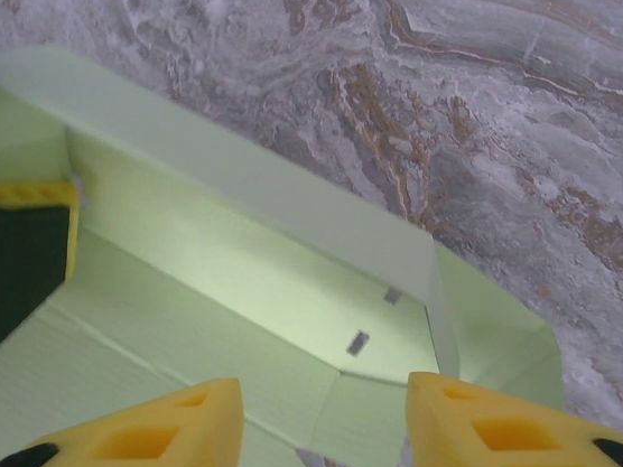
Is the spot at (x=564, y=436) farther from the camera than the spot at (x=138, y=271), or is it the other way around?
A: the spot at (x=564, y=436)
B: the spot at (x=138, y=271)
B: the spot at (x=138, y=271)
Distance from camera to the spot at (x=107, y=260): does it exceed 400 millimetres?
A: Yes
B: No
B: No
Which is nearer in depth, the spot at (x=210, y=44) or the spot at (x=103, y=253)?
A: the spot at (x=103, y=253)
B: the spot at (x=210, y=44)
A: the spot at (x=103, y=253)
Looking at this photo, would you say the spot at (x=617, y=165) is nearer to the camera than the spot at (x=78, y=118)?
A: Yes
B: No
B: No
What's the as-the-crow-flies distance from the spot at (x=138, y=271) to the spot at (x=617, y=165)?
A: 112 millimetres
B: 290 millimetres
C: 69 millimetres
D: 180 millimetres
B: 290 millimetres
